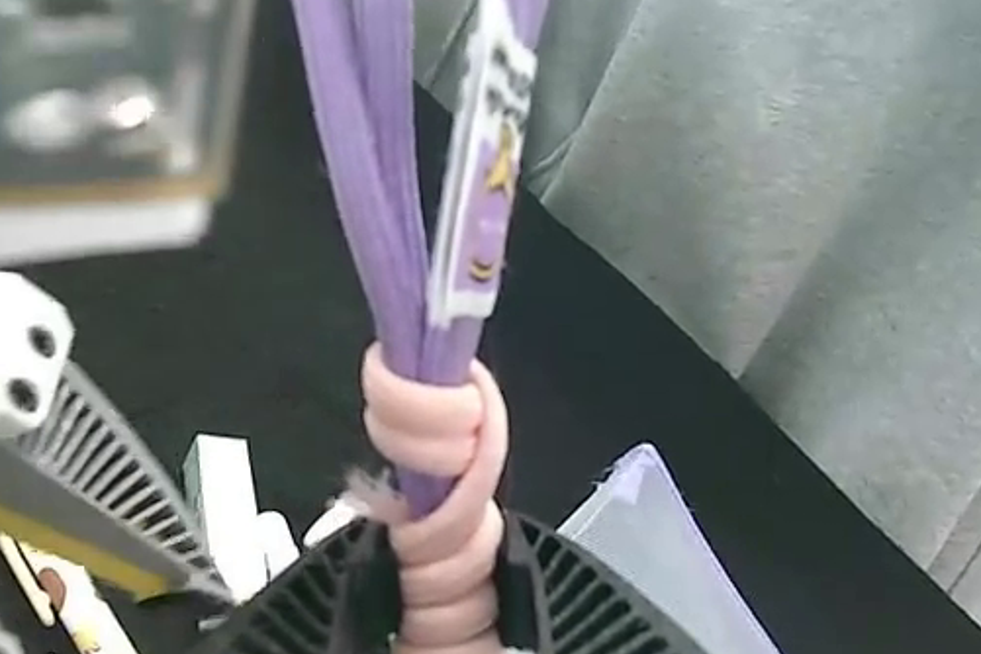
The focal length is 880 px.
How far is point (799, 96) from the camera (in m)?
0.481
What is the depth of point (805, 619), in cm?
39.4
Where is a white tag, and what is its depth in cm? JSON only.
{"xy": [494, 102], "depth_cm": 10.2}
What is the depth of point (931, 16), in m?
0.445
